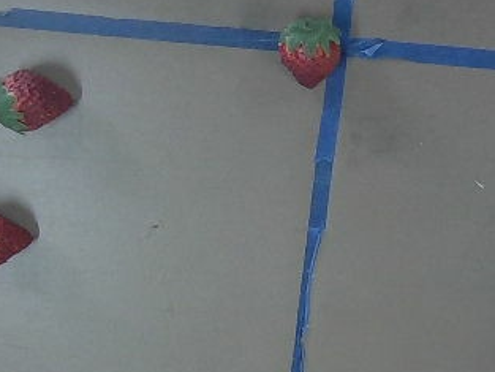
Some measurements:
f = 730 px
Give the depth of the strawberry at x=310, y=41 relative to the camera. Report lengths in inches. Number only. 14.2
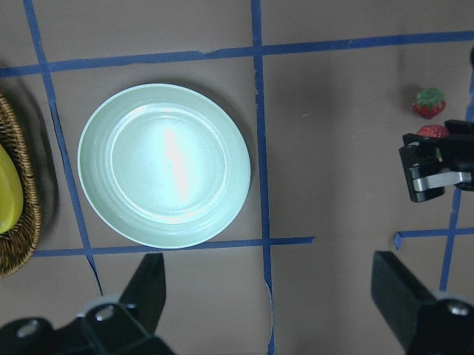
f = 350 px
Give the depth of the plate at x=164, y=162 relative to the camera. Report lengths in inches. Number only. 16.2
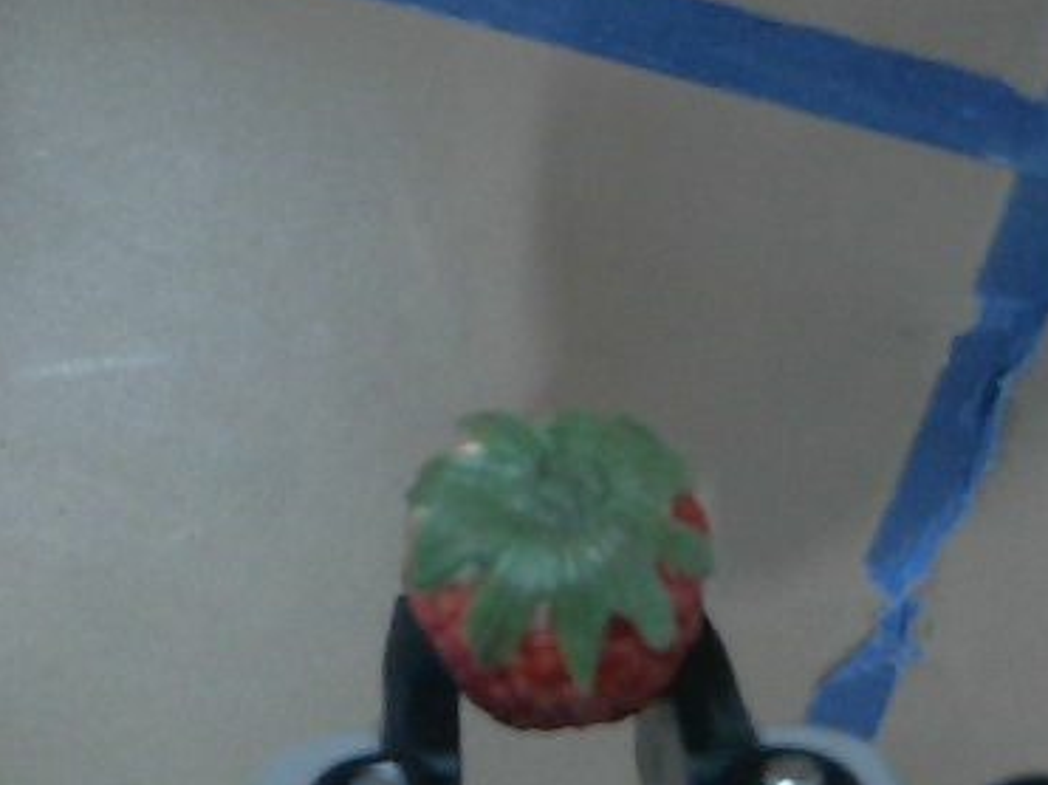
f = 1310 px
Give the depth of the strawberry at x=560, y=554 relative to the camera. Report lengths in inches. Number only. 5.0
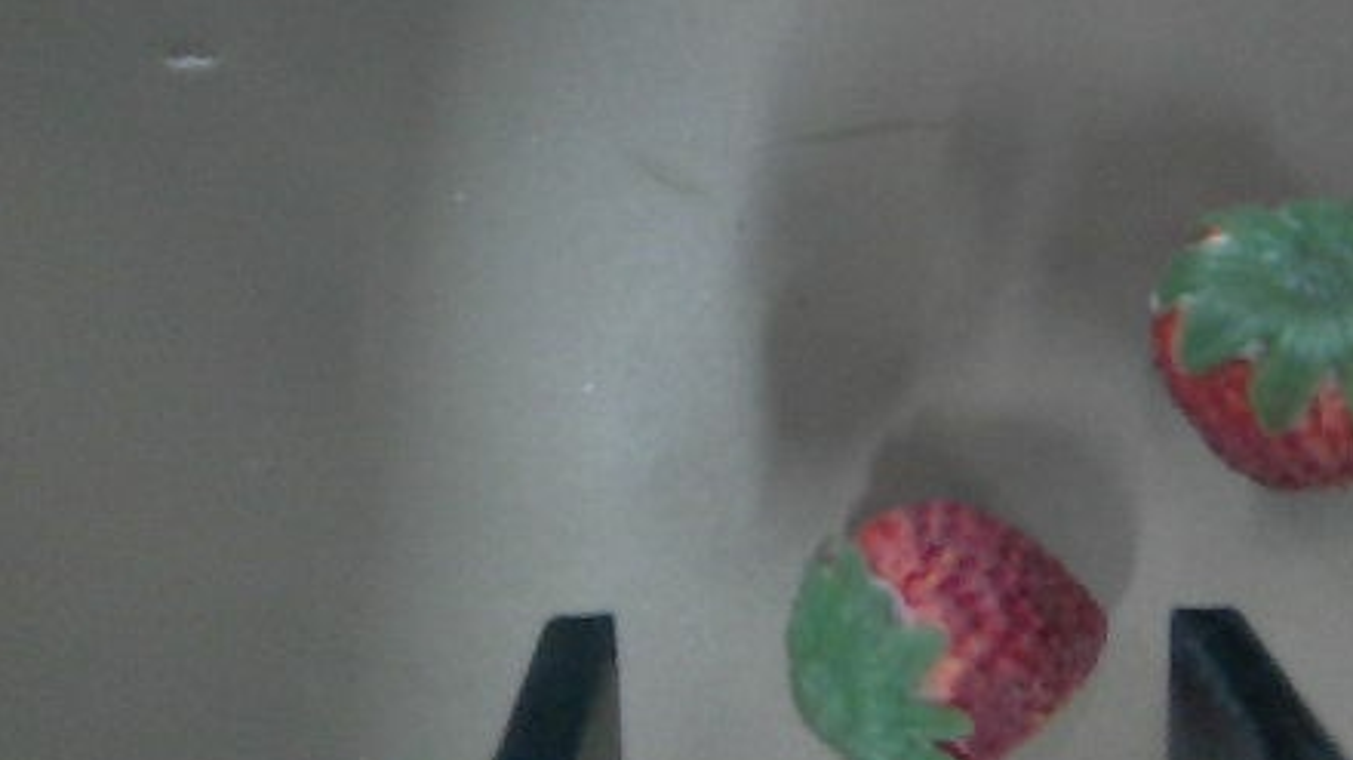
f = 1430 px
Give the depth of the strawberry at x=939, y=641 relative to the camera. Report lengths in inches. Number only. 6.2
